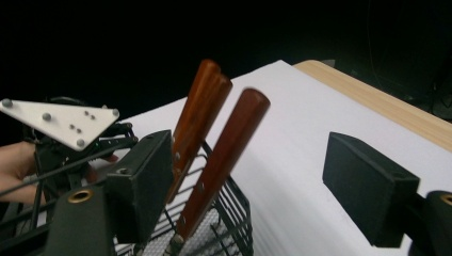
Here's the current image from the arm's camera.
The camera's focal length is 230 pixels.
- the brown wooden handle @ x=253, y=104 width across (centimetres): 1.5
